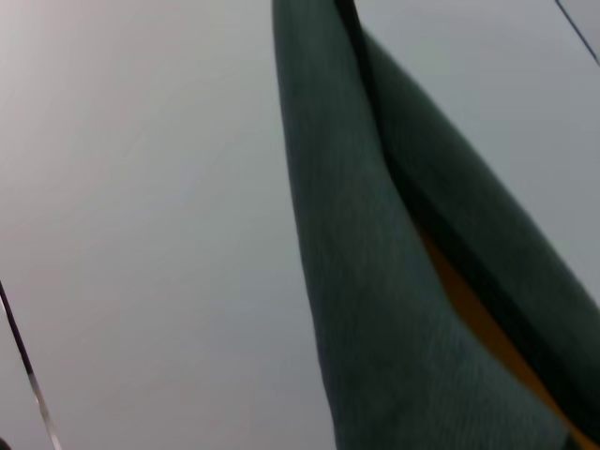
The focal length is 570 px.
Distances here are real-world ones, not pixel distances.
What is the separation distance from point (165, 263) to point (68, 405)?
120 mm

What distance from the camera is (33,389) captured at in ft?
1.317

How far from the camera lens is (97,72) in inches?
18.87

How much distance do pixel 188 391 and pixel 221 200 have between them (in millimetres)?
154

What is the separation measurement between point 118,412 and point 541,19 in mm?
607

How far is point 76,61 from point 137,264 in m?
0.180

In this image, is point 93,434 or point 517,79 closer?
point 93,434

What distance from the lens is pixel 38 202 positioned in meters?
0.440

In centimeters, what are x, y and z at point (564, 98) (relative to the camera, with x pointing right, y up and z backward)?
(29.8, 14.2, -63.5)

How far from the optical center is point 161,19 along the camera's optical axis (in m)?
0.509

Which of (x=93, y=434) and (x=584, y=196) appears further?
(x=584, y=196)

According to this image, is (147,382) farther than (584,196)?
No

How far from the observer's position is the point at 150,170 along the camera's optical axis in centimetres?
46.7

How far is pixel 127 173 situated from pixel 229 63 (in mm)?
139

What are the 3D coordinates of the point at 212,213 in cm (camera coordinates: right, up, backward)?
(-6.7, 1.2, -46.9)

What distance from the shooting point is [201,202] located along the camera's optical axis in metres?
0.469

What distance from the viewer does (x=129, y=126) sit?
47.4cm

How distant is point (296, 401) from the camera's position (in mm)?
448

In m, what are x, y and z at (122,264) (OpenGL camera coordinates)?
(-0.132, -0.029, -0.441)

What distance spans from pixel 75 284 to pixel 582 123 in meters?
0.542

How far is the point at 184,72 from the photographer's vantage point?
1.638 ft
